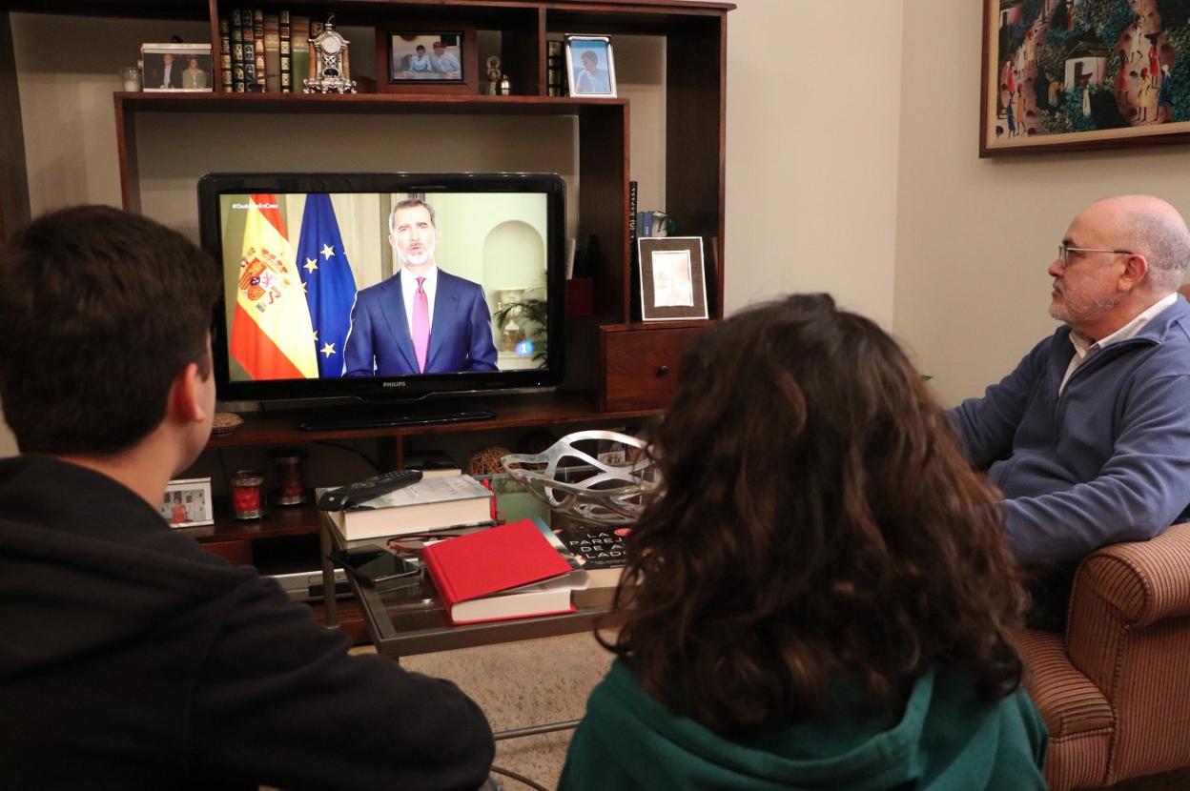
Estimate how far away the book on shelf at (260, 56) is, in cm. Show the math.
Endpoints: (258, 10), (262, 92)
Actual size ≈ 21.1 cm
Size in pixels = √((262 − 258)² + (92 − 10)²) = 82 px
Focal length ≈ 1090 px
Distance from the camera = focal length × actual size ÷ size in pixels = 1090 × 21.1 ÷ 82 = 280.5 cm
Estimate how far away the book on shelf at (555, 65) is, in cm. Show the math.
Endpoints: (555, 40), (557, 96)
Actual size ≈ 15.8 cm
Size in pixels = √((557 − 555)² + (96 − 40)²) = 56 px
Distance from the camera = focal length × actual size ÷ size in pixels = 1090 × 15.8 ÷ 56 = 307.5 cm
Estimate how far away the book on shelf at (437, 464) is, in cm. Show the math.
Endpoints: (404, 467), (460, 467)
Actual size ≈ 15.8 cm
Size in pixels = 460 − 404 = 56 px
Distance from the camera = focal length × actual size ÷ size in pixels = 1090 × 15.8 ÷ 56 = 307.5 cm
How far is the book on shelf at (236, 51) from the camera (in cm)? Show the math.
Endpoints: (234, 10), (238, 92)
Actual size ≈ 21.0 cm
Size in pixels = √((238 − 234)² + (92 − 10)²) = 82 px
Distance from the camera = focal length × actual size ÷ size in pixels = 1090 × 21.0 ÷ 82 = 279.1 cm
